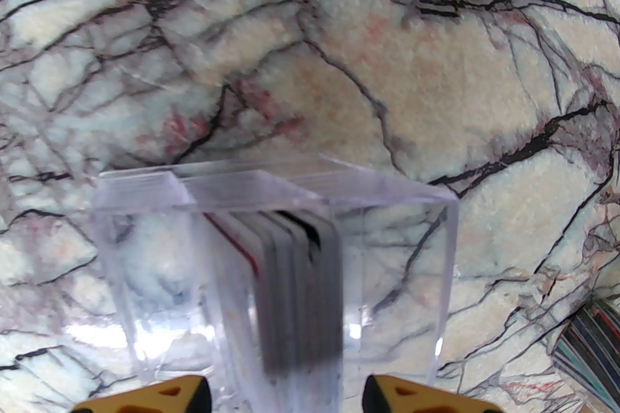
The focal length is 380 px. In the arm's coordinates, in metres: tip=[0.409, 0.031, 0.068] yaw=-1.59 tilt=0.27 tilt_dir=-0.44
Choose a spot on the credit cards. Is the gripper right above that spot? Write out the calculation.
Credit cards: pixel (297, 292)
Going straight down, the gripper lands at: (299, 364)
Gap right in the image ≈ 0.000 m
Gap up in the image ≈ 0.023 m
Image right, in the arm's axes = (cos(yaw), sin(yaw)) = (cos(-1.59), sin(-1.59)) = (-0.019, -1.000)
Image up, in the arm's axes = (-sin(yaw), cos(yaw)) = (1.000, -0.019)
Move = gap right * image right + gap up * image up = 0.000 * (-0.019, -1.000) + 0.023 * (1.000, -0.019) = (0.023, 0.000) m
Target = tip + move = (0.409, 0.031) + (0.023, 0.000) = (0.432, 0.031) m
Length of the move = sqrt(0.023^2 + 0.000^2) = 0.023 m
Lined up (within 0.02 m)? 0.023 >= 0.02, so no
